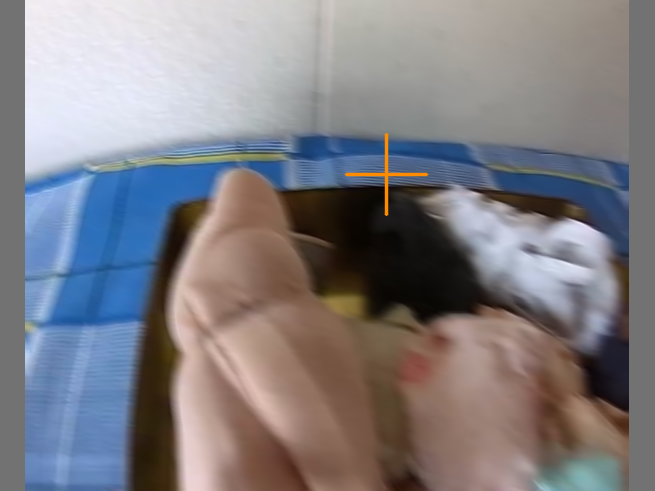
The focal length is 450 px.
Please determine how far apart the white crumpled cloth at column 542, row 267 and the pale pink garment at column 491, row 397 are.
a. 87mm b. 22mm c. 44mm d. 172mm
a. 87mm
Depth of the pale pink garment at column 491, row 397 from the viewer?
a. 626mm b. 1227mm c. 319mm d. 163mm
d. 163mm
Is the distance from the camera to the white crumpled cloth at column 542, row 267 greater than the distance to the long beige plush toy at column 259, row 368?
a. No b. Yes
b. Yes
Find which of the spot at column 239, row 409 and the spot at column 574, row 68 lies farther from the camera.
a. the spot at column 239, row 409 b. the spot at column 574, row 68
b. the spot at column 574, row 68
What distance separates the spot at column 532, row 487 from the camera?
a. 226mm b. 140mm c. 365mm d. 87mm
b. 140mm
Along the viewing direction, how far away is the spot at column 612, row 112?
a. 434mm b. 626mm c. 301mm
a. 434mm
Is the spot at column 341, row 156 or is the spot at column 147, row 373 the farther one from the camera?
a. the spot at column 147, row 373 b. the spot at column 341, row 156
b. the spot at column 341, row 156
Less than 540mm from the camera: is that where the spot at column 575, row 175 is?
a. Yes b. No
a. Yes
